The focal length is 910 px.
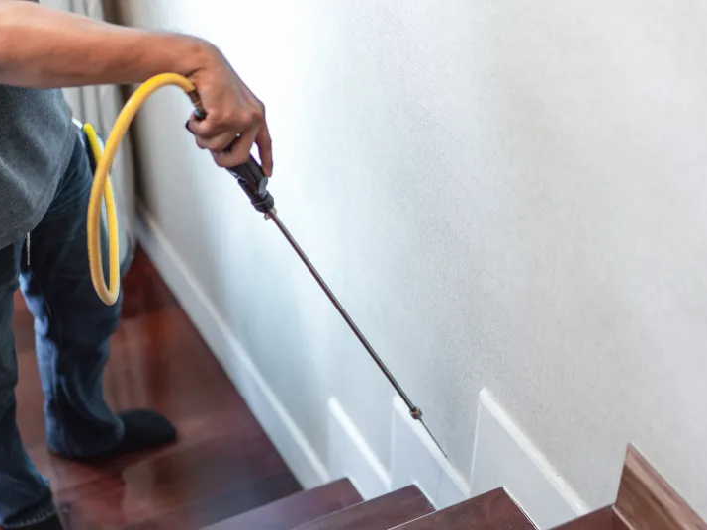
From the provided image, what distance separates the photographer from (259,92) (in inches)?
60.7

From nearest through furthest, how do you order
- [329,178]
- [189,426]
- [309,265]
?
[309,265]
[329,178]
[189,426]

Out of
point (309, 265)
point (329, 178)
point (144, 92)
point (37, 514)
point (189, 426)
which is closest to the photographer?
point (144, 92)

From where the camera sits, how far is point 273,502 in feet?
5.62

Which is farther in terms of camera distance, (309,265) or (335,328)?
(335,328)

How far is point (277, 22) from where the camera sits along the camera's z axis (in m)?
1.40

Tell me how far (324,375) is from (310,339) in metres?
0.07

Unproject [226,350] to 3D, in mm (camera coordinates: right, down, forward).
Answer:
(-295, 200, 2117)

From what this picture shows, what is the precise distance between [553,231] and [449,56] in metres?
0.23

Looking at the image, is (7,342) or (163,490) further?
(163,490)

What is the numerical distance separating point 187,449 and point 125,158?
2.58 feet

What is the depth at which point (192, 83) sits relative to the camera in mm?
926

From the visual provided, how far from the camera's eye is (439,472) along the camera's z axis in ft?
4.52

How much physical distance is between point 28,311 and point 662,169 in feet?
6.07

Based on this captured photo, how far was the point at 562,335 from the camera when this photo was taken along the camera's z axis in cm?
99

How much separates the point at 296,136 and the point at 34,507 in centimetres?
86

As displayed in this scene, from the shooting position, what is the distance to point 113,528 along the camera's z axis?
1780 mm

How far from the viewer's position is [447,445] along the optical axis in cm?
133

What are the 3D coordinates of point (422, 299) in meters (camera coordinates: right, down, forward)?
(0.09, 0.05, 1.24)

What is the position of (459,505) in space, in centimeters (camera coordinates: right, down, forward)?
(12, 27, 103)

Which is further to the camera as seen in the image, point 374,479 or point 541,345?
point 374,479

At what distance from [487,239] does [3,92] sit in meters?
0.66

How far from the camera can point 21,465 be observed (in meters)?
1.63
